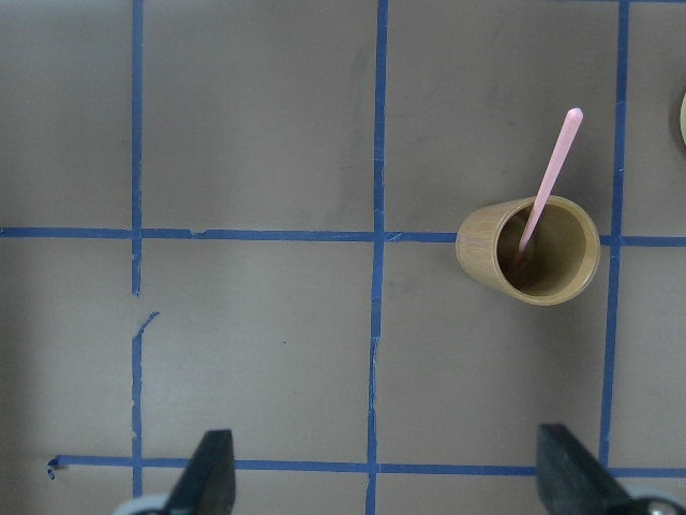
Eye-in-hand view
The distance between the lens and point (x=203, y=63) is 49.4 cm.
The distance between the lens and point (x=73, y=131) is 50.1 cm.
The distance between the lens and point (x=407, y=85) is 49.2 cm.
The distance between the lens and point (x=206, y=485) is 11.7 cm.
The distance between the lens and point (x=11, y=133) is 50.3 cm.
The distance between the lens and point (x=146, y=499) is 52.3 cm.
